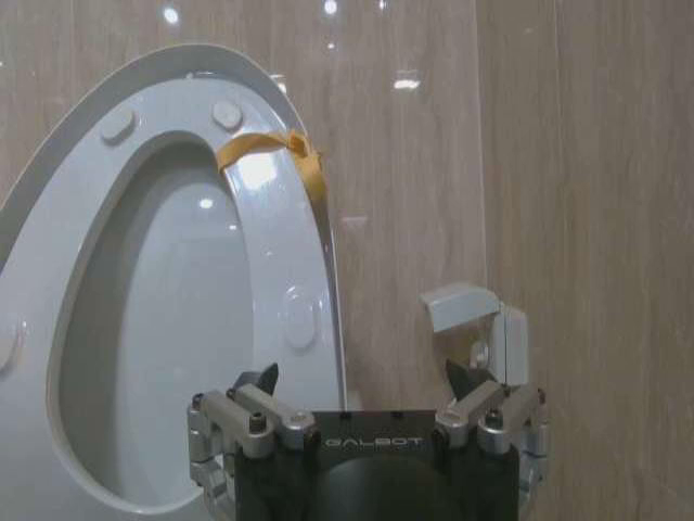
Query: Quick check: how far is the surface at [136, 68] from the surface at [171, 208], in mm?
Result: 153 mm.
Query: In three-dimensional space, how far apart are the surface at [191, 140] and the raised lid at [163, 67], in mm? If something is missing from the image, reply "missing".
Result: 113 mm.
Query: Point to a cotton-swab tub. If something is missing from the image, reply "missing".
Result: missing
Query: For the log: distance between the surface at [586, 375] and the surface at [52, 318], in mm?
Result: 593 mm.
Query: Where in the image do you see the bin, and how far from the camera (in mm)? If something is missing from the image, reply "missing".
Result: missing
